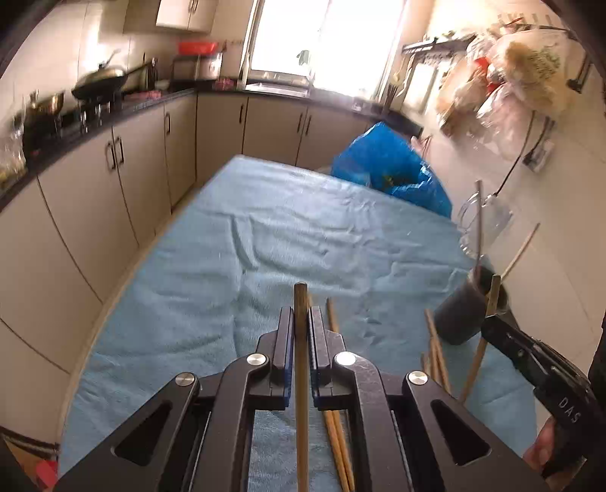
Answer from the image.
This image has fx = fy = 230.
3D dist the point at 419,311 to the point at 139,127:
1220 mm
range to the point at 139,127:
763 mm
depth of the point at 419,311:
310 mm
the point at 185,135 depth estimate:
1214 mm
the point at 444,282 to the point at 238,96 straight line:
1431 mm
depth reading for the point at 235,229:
347 mm
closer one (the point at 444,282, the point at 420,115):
the point at 444,282
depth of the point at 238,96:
1150 mm
